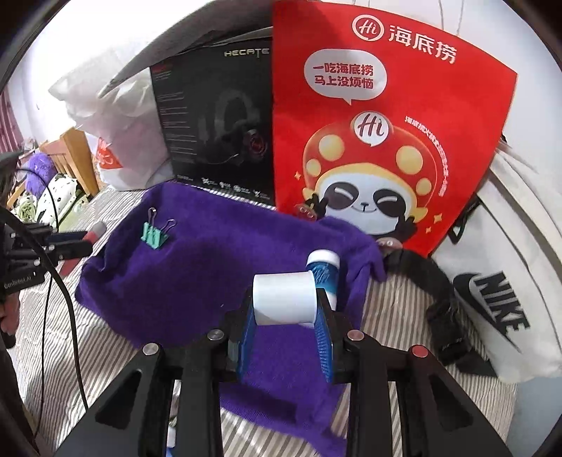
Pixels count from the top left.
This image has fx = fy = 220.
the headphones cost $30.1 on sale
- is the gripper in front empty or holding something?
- holding something
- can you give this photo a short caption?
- gripper holding a white object over a bed
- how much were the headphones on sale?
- the headphones were $30.1 on sale.
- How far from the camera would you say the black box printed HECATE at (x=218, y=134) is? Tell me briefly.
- Roughly 256 mm from the viewpoint.
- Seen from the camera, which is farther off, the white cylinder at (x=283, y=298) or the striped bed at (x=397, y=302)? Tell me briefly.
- The more distant is the striped bed.
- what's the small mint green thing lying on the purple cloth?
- a binder clip
